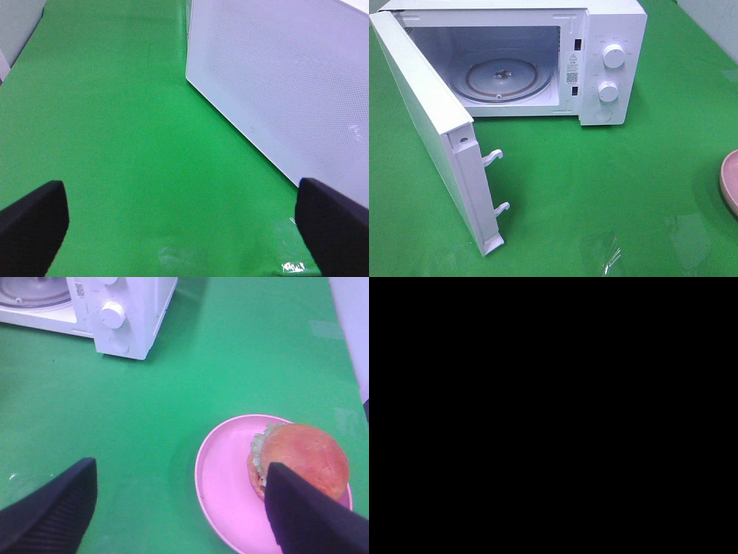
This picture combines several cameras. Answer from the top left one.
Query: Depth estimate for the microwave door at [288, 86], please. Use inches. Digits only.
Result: 14.8
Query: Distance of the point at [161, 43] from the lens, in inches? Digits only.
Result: 26.2
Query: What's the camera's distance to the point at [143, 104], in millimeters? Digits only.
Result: 535
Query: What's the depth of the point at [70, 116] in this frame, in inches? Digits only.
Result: 19.9
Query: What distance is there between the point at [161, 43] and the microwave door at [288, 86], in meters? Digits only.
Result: 0.354
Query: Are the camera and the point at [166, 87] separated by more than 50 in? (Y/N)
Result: N
